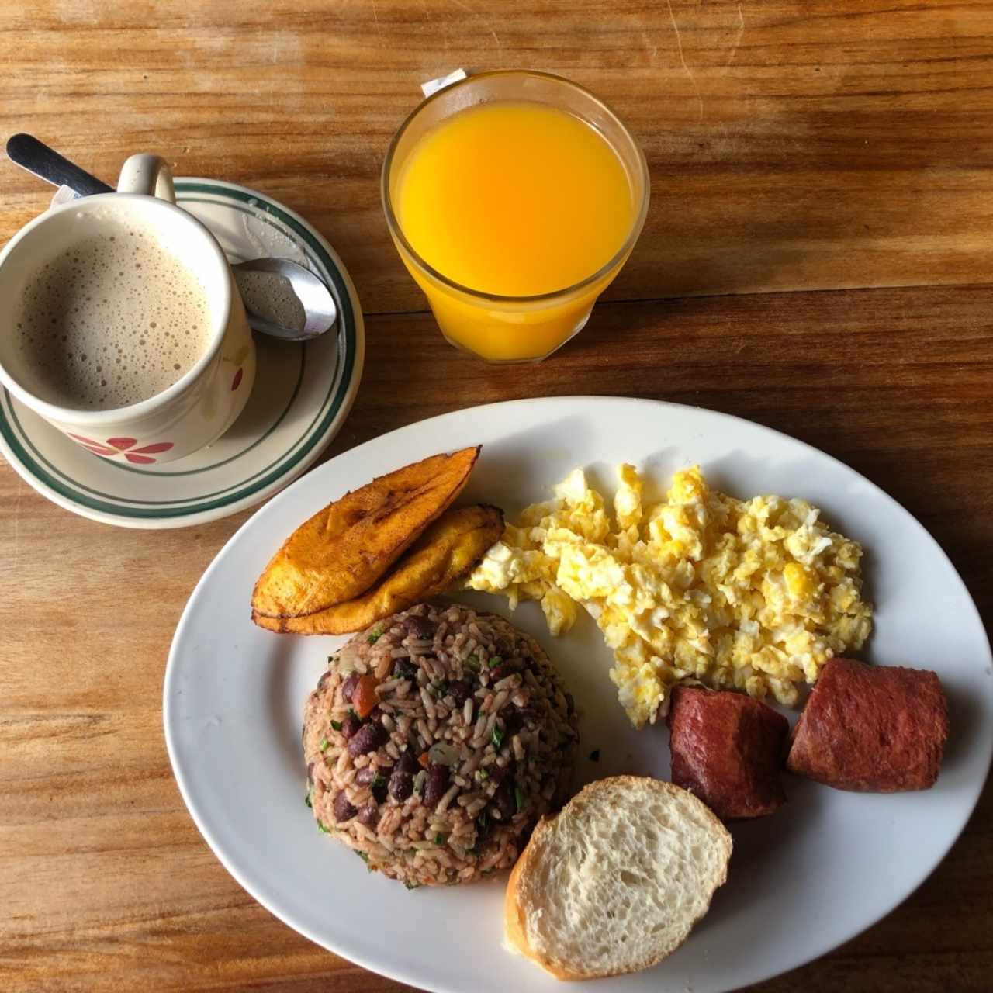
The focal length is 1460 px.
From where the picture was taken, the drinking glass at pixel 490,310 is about 51.3 cm away.
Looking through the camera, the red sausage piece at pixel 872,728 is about 50.7 cm away.
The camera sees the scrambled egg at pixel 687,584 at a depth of 53.0 cm.
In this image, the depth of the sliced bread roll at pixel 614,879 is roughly 50.3 cm.
